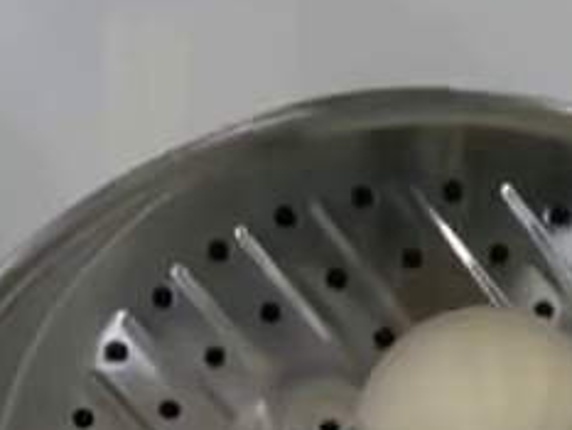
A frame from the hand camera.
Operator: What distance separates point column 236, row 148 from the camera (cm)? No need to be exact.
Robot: ~19 cm
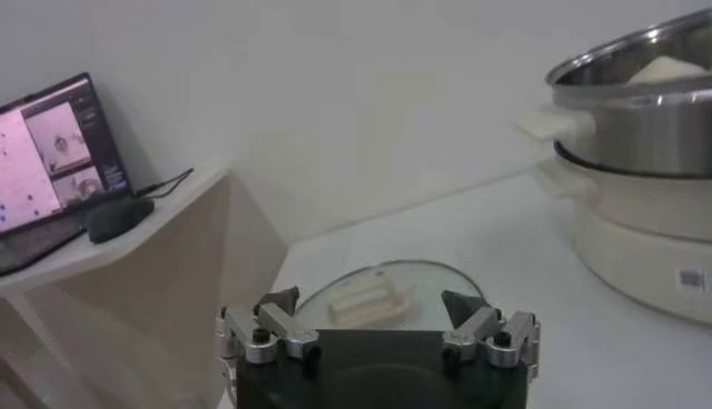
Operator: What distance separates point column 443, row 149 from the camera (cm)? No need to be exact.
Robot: ~70 cm
